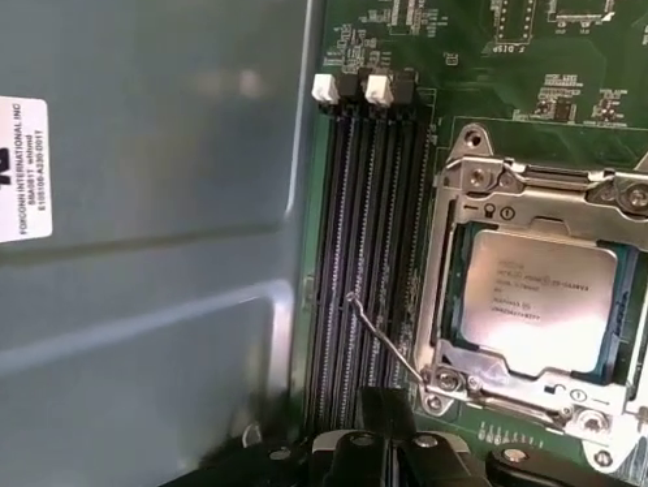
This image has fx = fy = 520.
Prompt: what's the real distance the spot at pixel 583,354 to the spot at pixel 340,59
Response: 13.0 centimetres

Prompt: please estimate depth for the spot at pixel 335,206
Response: 19.4 centimetres

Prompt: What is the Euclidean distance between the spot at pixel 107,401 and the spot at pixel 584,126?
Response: 16.0 centimetres

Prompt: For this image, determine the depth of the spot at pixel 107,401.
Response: 14.6 centimetres

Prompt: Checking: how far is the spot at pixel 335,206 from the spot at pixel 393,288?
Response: 3.8 centimetres

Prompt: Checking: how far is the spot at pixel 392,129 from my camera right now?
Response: 17.5 centimetres

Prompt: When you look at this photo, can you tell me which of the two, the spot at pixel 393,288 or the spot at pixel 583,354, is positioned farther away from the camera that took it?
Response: the spot at pixel 393,288

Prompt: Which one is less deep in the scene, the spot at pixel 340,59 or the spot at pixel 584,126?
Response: the spot at pixel 584,126

